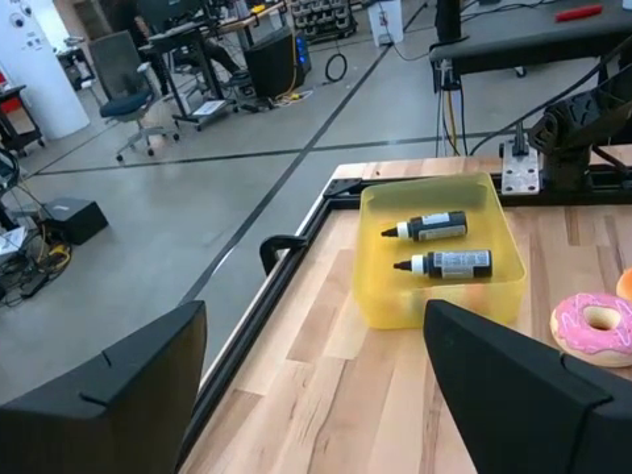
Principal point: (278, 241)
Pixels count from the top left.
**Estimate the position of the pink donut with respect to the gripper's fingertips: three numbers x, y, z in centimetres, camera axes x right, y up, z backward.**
[30.4, -6.8, -29.6]

